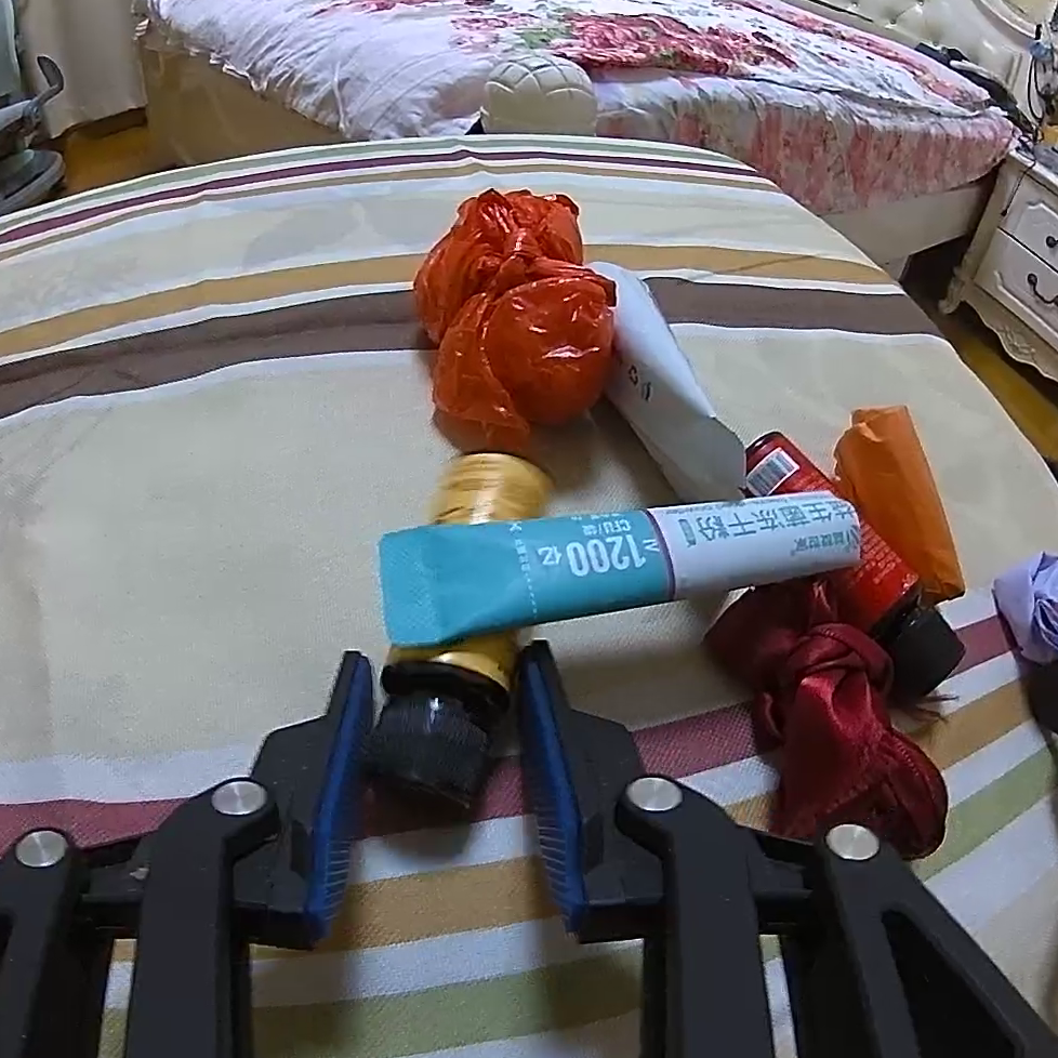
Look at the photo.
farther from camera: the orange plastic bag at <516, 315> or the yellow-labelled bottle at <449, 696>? the orange plastic bag
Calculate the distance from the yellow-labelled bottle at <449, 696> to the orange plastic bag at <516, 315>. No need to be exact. 9 cm
